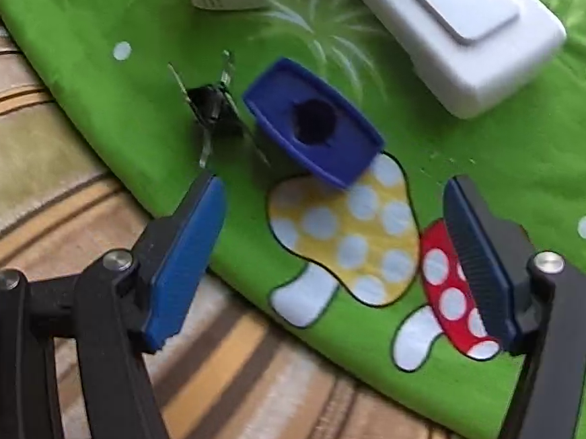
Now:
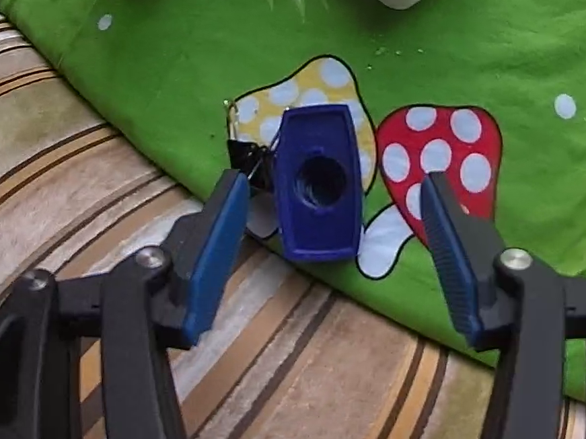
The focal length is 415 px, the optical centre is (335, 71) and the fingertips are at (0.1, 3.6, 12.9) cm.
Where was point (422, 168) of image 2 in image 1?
[459, 274]
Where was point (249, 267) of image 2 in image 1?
[282, 357]
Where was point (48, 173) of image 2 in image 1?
[36, 246]
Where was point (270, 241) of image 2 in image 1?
[301, 332]
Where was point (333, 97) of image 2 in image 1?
[383, 196]
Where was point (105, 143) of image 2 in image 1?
[105, 203]
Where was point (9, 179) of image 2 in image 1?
out of view
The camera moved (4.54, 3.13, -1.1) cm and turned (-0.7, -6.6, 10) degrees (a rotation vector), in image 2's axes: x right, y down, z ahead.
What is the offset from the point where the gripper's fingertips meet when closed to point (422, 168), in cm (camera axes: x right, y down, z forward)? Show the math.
Match in image 1: (459, 274)
Lens distortion: too large to triangulate
Estimated depth: about 14.8 cm
Right of the camera: about 3.2 cm
Down from the camera: about 3.6 cm
From the fingertips = (right, down, depth) - fingertips = (3.2, 3.6, 14.8) - (0.1, 3.6, 12.9) = (3.1, 0.0, 1.9) cm
Is that point where the fingertips would close? no
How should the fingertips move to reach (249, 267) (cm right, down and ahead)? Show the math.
Match in image 1: (282, 357)
Lens distortion: noticeable, but triangulation still works here
Without the rotation = (282, 357) rotated by (0.7, 6.6, -10) degrees = (379, 350)
Shift in x = 379 - 249 = 130 px
Pixels from centre = 379 - 335 = 44 px
Depth = (focal length * move right - pixels from centre * move ahead) / shift = (415 * 4.54 - 44 * (-1.1)) / 130 = (1884.1 - (-48.4)) / 130 = 1932.5 / 130 = 14.9 cm
Right of the camera: about -3.4 cm
Down from the camera: about 7.9 cm
From the fingertips = (right, down, depth) - fingertips = (-3.4, 7.9, 14.9) - (0.1, 3.6, 12.9) = (-3.5, 4.3, 2.0) cm
Is that point where the fingertips would close? no
